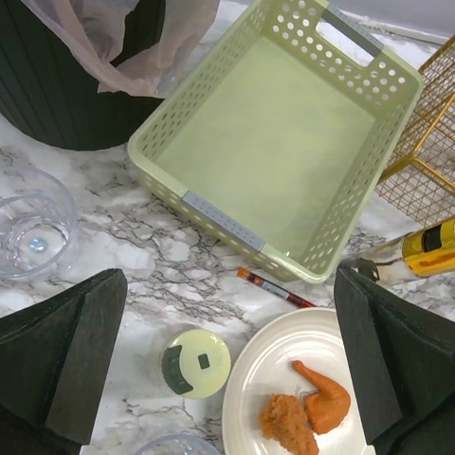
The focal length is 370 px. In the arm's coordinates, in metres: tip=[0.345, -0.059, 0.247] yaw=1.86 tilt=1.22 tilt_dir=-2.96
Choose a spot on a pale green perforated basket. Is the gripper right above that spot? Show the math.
Pale green perforated basket: pixel (268, 147)
Where the gripper would land: (169, 326)
Error right in the picture ≈ 0.101 m
Error up in the picture ≈ 0.209 m
Picture right, in the arm's axes = (cos(yaw), sin(yaw)) = (cos(1.86), sin(1.86)) = (-0.285, 0.958)
Picture up, in the arm's axes = (-sin(yaw), cos(yaw)) = (-0.958, -0.285)
Move = error right × picture right + error up × picture up = 0.101 × (-0.285, 0.958) + 0.209 × (-0.958, -0.285) = (-0.229, 0.037) m
Goal = tip + move = (0.345, -0.059) + (-0.229, 0.037) = (0.116, -0.022) m
Length of the move = √((-0.229)² + 0.037²) = 0.232 m
Lined up (within 0.02 m)? 0.232 ≥ 0.02, so no
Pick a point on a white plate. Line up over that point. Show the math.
White plate: pixel (304, 336)
Where the gripper would land: (169, 326)
Error right in the picture ≈ 0.138 m
Error up in the picture ≈ -0.008 m
Picture right, in the arm's axes = (cos(yaw), sin(yaw)) = (cos(1.86), sin(1.86)) = (-0.285, 0.958)
Picture up, in the arm's axes = (-sin(yaw), cos(yaw)) = (-0.958, -0.285)
Move = error right × picture right + error up × picture up = 0.138 × (-0.285, 0.958) + (-0.008) × (-0.958, -0.285) = (-0.032, 0.134) m
Goal = tip + move = (0.345, -0.059) + (-0.032, 0.134) = (0.313, 0.075) m
Length of the move = √((-0.032)² + 0.134²) = 0.138 m
Lined up already (within 0.02 m)? 0.138 ≥ 0.02, so no
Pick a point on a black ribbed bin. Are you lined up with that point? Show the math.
Black ribbed bin: pixel (20, 63)
Where the gripper would land: (169, 326)
Error right in the picture ≈ -0.126 m
Error up in the picture ≈ 0.156 m
Picture right, in the arm's axes = (cos(yaw), sin(yaw)) = (cos(1.86), sin(1.86)) = (-0.285, 0.958)
Picture up, in the arm's axes = (-sin(yaw), cos(yaw)) = (-0.958, -0.285)
Move = error right × picture right + error up × picture up = -0.126 × (-0.285, 0.958) + 0.156 × (-0.958, -0.285) = (-0.114, -0.165) m
Goal = tip + move = (0.345, -0.059) + (-0.114, -0.165) = (0.231, -0.224) m
Length of the move = √((-0.114)² + (-0.165)²) = 0.201 m
Lined up (within 0.02 m)? 0.201 ≥ 0.02, so no
